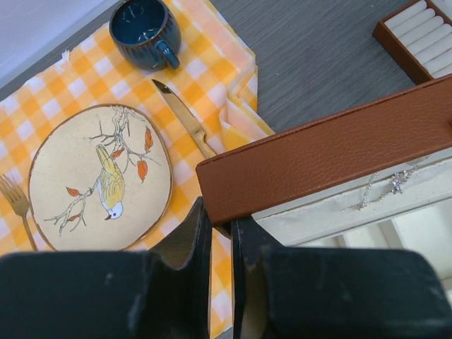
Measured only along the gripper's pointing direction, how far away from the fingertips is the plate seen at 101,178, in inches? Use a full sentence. The approach depth from the fingertips to the plate seen at 101,178 is about 5.7 inches.
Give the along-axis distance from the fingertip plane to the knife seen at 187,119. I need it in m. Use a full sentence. In the pointing direction, the distance still to close between the jaws and the knife seen at 187,119 is 0.207 metres.
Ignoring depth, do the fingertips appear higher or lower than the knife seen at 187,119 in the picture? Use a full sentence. The fingertips are lower in the picture.
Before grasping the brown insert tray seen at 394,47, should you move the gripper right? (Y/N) Y
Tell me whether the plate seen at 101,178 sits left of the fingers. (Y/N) Y
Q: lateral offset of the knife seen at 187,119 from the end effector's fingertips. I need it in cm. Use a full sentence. Lining my fingers up with the knife seen at 187,119 takes a sideways move of 4.7 centimetres to the left.
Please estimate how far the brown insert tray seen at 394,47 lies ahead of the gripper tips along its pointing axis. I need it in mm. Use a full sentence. To be level with the brown insert tray seen at 394,47, the gripper must still advance 245 millimetres.
